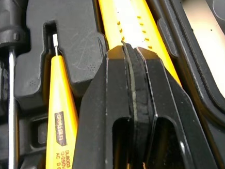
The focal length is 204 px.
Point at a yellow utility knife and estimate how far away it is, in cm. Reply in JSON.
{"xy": [125, 11], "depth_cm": 11.3}
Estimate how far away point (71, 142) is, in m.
0.089
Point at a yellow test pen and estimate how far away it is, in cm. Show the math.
Pixel: (63, 109)
Edges: (48, 107), (76, 108)
Apparent span = √((76 − 48)² + (108 − 107)²) = 28 px
Real span ≈ 1.3 cm
Distance = focal length × real span ÷ apparent span = 204 × 1.3 ÷ 28 = 9.5 cm
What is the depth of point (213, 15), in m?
0.132
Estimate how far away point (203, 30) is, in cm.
12.6
